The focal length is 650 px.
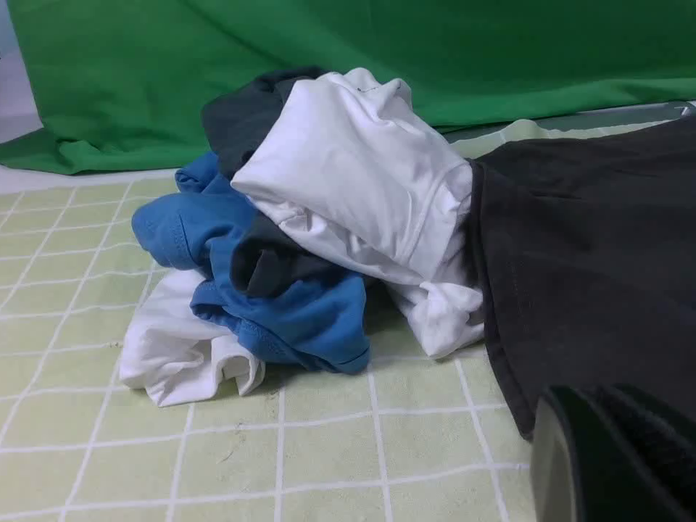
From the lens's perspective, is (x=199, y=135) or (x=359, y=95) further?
(x=199, y=135)

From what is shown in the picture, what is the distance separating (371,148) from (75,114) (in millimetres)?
429

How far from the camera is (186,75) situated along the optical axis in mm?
658

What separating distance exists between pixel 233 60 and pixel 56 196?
0.702ft

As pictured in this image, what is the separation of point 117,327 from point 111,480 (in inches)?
4.98

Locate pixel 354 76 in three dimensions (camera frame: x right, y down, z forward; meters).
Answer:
(0.005, -0.133, 0.475)

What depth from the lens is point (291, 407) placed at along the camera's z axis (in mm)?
341

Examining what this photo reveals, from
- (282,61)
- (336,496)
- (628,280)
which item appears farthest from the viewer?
(282,61)

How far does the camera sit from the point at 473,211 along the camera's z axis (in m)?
0.389

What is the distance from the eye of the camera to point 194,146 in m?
0.672

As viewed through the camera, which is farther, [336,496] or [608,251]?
[608,251]

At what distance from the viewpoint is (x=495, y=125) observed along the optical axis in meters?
0.637

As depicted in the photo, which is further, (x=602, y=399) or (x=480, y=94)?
(x=480, y=94)

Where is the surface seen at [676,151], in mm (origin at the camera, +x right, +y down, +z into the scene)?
(259, -86, 526)

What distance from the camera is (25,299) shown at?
0.456m

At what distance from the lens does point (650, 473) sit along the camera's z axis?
0.091 m

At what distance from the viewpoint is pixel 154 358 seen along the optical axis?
35.3 cm

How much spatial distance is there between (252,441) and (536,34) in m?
0.487

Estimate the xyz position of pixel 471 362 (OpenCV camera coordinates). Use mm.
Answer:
(67, 55, 354)

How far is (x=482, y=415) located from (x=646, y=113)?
427mm

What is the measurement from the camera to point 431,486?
0.958 feet

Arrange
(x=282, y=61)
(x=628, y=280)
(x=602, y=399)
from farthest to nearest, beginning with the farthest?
1. (x=282, y=61)
2. (x=628, y=280)
3. (x=602, y=399)

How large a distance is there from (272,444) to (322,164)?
152 mm
